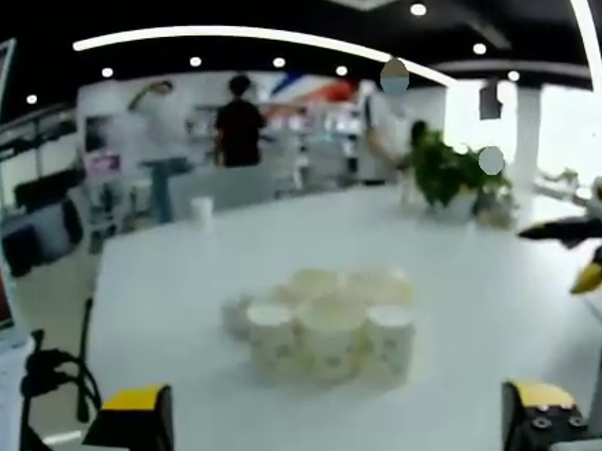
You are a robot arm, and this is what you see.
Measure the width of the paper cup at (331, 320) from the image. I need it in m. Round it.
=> approx. 0.06m
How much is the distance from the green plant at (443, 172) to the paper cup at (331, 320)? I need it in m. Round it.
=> approx. 0.75m
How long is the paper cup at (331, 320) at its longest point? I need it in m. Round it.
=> approx. 0.10m
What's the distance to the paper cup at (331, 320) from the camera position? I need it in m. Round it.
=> approx. 0.30m
